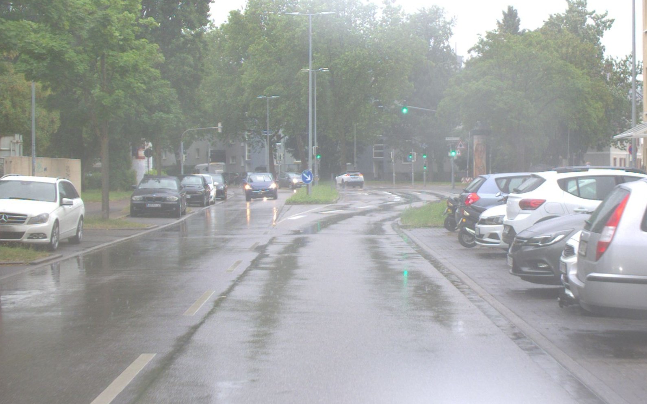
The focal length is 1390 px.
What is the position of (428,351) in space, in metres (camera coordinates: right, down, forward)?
(0.89, 1.26, 11.83)

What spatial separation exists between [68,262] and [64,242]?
16.7 inches

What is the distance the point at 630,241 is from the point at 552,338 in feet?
4.48

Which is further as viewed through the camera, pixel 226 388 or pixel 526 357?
pixel 526 357

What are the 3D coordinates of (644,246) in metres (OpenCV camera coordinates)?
(2.72, 0.37, 11.75)

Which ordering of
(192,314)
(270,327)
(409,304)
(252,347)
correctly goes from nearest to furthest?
(252,347)
(270,327)
(192,314)
(409,304)

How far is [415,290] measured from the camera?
17.7 m

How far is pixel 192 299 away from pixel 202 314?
174 centimetres

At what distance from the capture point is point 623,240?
11.9m

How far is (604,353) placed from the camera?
38.6 feet

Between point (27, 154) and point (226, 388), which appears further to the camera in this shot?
point (27, 154)

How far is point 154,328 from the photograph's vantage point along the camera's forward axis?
43.5ft

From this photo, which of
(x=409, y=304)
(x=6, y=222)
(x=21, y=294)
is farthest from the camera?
(x=21, y=294)

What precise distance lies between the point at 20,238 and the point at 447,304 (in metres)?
12.8

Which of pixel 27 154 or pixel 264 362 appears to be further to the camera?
pixel 27 154

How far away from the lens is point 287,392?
957 centimetres

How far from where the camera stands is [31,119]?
179 feet

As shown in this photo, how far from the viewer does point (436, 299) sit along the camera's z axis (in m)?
16.7

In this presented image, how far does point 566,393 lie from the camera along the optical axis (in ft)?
31.7

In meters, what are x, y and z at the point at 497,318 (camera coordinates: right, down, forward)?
(1.81, 1.20, 14.45)

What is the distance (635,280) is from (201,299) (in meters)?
6.12

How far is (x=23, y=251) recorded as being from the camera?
2457 centimetres

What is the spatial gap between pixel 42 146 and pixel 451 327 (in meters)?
44.2
